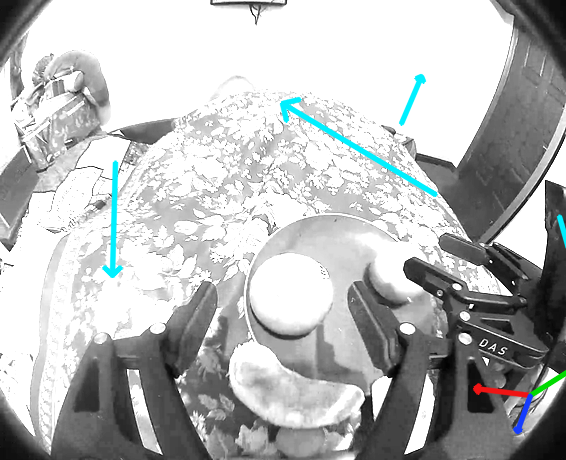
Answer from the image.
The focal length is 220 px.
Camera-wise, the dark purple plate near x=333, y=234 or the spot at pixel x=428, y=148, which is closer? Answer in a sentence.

Of the dark purple plate near x=333, y=234 and the spot at pixel x=428, y=148, the lower depth value goes to the dark purple plate near x=333, y=234.

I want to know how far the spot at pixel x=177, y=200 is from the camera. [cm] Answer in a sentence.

The photo places the spot at pixel x=177, y=200 at a depth of 29.0 centimeters.

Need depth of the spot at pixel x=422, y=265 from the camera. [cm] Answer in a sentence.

The camera depth at the spot at pixel x=422, y=265 is 13.0 centimeters.

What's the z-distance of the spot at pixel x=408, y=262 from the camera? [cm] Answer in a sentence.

The camera sees the spot at pixel x=408, y=262 at a depth of 14.1 centimeters.

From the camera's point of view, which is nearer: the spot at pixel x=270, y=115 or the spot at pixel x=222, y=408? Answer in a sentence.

Between the spot at pixel x=222, y=408 and the spot at pixel x=270, y=115, the nearer to the camera turns out to be the spot at pixel x=222, y=408.

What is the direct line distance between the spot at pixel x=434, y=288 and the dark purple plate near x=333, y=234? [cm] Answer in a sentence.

Taking depth into account, the spot at pixel x=434, y=288 and the dark purple plate near x=333, y=234 are 13.7 centimeters apart.

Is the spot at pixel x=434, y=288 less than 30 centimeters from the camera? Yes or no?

yes

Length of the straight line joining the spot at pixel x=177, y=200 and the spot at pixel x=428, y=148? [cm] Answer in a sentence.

A straight line from the spot at pixel x=177, y=200 to the spot at pixel x=428, y=148 would be 209.3 centimeters long.

